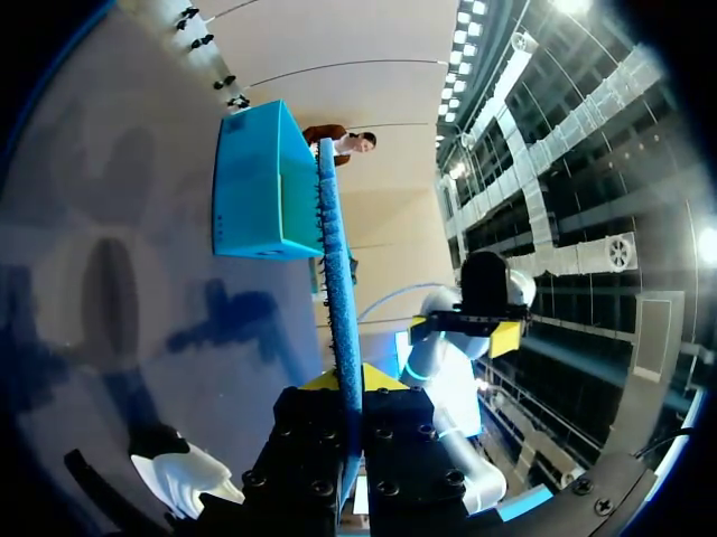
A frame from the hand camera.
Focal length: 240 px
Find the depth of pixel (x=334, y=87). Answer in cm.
158 centimetres or so.
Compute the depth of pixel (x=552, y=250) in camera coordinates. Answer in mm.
Its depth is about 3354 millimetres.
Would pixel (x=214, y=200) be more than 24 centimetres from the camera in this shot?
Yes.
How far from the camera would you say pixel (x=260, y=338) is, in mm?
The camera is 519 millimetres from pixel (x=260, y=338).
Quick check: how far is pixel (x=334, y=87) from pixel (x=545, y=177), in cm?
Best guess: 426 centimetres.
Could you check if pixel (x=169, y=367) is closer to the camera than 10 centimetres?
No.
